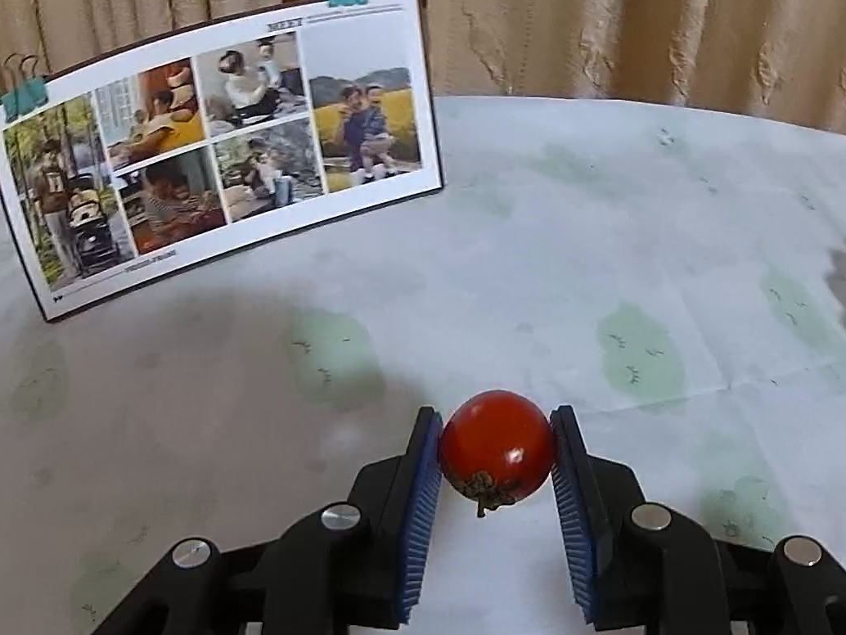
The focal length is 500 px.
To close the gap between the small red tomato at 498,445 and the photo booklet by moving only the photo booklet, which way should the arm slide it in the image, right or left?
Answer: right
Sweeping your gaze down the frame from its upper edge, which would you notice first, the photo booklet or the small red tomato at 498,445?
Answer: the photo booklet
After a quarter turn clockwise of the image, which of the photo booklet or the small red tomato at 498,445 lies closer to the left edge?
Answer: the small red tomato
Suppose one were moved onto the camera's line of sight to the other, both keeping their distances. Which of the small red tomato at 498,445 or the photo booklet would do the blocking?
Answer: the small red tomato
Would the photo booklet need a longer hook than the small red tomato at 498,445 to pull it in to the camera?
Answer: yes
